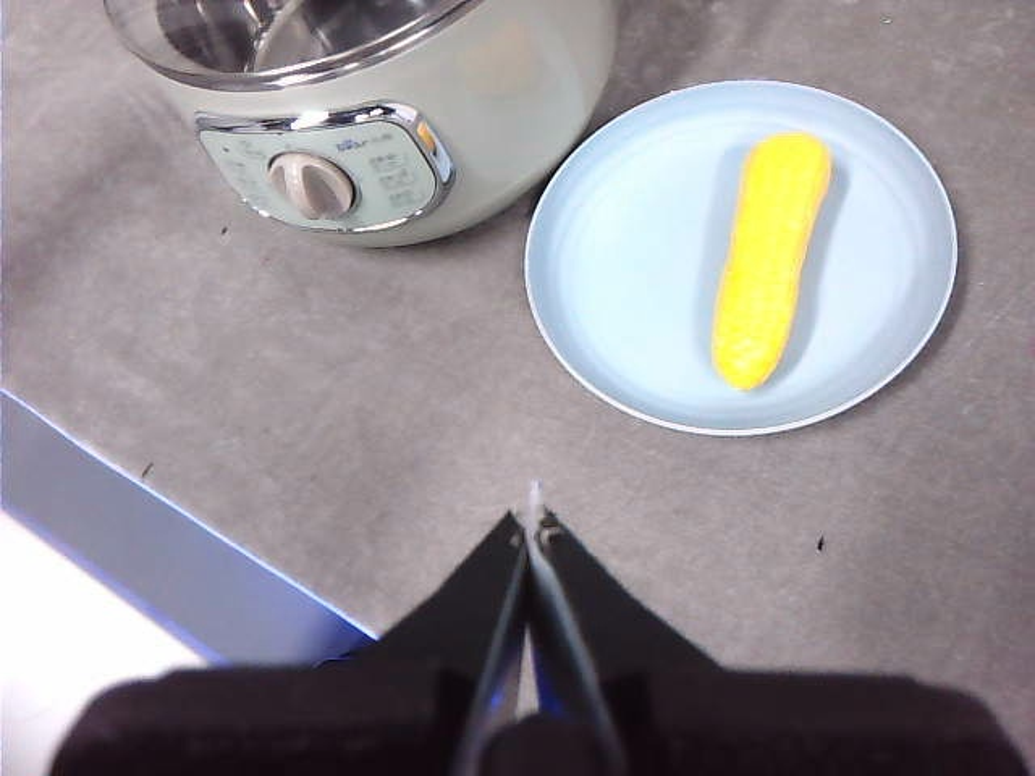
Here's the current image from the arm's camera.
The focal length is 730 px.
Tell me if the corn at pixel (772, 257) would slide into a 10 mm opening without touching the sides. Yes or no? no
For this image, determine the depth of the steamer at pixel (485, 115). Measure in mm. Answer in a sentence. The depth is 342 mm.
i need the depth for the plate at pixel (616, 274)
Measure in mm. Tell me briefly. Approximately 383 mm.
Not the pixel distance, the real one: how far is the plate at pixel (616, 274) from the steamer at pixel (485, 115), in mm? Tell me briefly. Around 104 mm, point to point.
